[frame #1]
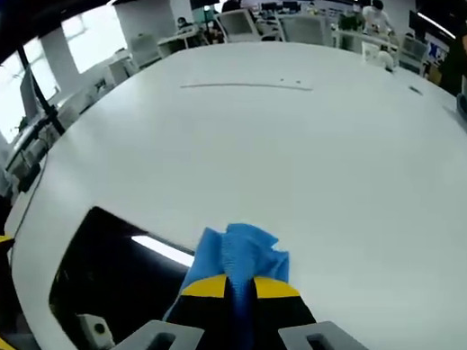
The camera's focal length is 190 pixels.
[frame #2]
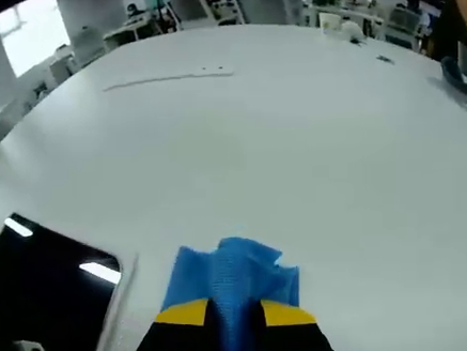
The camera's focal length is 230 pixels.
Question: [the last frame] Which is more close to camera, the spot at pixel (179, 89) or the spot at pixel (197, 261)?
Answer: the spot at pixel (197, 261)

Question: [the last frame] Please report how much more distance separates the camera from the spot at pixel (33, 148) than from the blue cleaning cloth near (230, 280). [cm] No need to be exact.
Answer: 20 cm

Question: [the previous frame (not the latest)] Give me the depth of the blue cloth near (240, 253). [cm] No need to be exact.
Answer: 11 cm

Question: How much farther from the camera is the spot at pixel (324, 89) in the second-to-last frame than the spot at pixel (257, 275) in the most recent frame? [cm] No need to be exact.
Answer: 21 cm

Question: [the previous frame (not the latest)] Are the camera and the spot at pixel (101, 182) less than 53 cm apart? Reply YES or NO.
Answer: YES

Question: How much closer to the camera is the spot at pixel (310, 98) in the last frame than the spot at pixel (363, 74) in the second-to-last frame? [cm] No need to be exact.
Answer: 12 cm

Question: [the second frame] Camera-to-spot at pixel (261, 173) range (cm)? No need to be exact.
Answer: 19 cm

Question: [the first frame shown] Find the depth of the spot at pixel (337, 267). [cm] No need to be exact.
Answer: 12 cm

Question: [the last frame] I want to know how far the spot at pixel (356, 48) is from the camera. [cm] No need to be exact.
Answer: 51 cm

